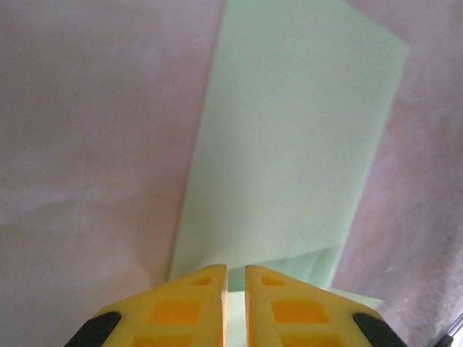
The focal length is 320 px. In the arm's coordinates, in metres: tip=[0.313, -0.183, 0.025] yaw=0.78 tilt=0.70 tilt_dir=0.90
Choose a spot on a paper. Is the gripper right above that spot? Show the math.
Paper: pixel (295, 131)
Spot straight below the gripper: (211, 259)
Gap right in the picture ~ 0.036 m
Gap up in the picture ~ 0.038 m
Picture right, in the arm's axes = (cos(yaw), sin(yaw)) = (cos(0.78), sin(0.78)) = (0.711, 0.703)
Picture up, in the arm's axes = (-sin(yaw), cos(yaw)) = (-0.703, 0.711)
Move = gap right * picture right + gap up * picture up = 0.036 * (0.711, 0.703) + 0.038 * (-0.703, 0.711) = (-0.001, 0.052) m
Goal = tip + move = (0.313, -0.183) + (-0.001, 0.052) = (0.312, -0.131) m
Length of the move = sqrt((-0.001)**2 + 0.052**2) = 0.052 m
Lined up (within 0.02 m)? 0.052 >= 0.02, so no
